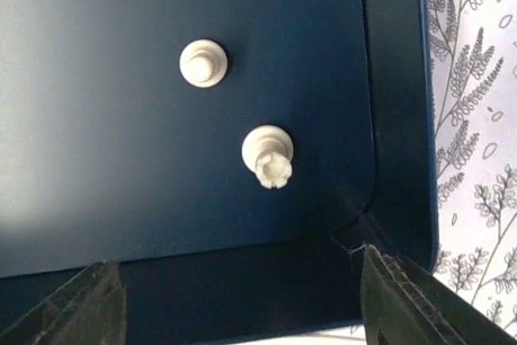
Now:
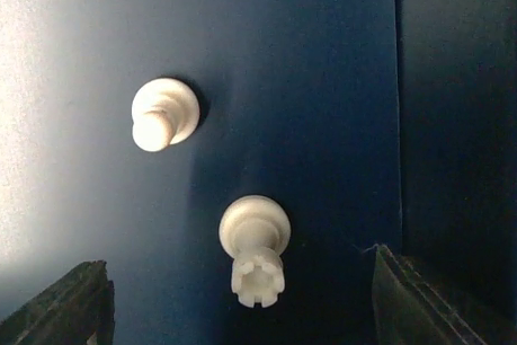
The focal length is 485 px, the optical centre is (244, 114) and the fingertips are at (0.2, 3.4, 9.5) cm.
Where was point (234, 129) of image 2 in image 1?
[251, 77]
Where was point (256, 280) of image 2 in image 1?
[271, 175]
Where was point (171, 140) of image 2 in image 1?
[212, 77]
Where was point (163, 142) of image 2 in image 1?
[208, 77]
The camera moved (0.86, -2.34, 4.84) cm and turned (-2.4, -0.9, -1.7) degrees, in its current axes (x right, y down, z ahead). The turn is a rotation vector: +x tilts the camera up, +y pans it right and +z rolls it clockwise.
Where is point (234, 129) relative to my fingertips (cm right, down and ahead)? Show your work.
Same point in image 1: (251, 77)
Lens distortion: small
With the camera's turn undone = (251, 77) rotated by (2.4, 0.9, 1.7) degrees = (260, 57)
Parallax in y = 57 - 129 = -72 px
Pixels from centre = 57 - 114 = -57 px
Depth = (focal length · move down - pixels from centre · move ahead) / parallax = (485 · (-2.34) - (-57) · 4.84) / (-72) = (-1134.9 - (-275.88)) / (-72) = -859.02 / (-72) = 11.9 cm
Right of the camera = (x - centre x) · depth / focal length = (234 - 244) · 11.9 / 485 = -0.2 cm
Down from the camera = (y - centre y) · depth / focal length = (129 - 114) · 11.9 / 485 = 0.4 cm
Offset = (right, down, depth) - fingertips = (-0.2, 0.4, 11.9) - (0.2, 3.4, 9.5) = (-0.4, -3.0, 2.4) cm
If I closed now, would that point be between the fingertips? no
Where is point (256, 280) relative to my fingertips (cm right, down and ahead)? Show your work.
Same point in image 1: (271, 175)
Lens distortion: small
With the camera's turn undone = (271, 175) rotated by (2.4, 0.9, 1.7) degrees = (277, 155)
Parallax in y = 155 - 280 = -125 px
Pixels from centre = 155 - 114 = 41 px
Depth = (focal length · move down - pixels from centre · move ahead) / parallax = (485 · (-2.34) - 41 · 4.84) / (-125) = (-1134.9 - 198.44) / (-125) = -1333.34 / (-125) = 10.7 cm
Right of the camera = (x - centre x) · depth / focal length = (256 - 244) · 10.7 / 485 = 0.3 cm
Down from the camera = (y - centre y) · depth / focal length = (280 - 114) · 10.7 / 485 = 3.7 cm
Offset = (right, down, depth) - fingertips = (0.3, 3.7, 10.7) - (0.2, 3.4, 9.5) = (0.1, 0.3, 1.2) cm
If I closed now, would that point be between the fingertips? maybe
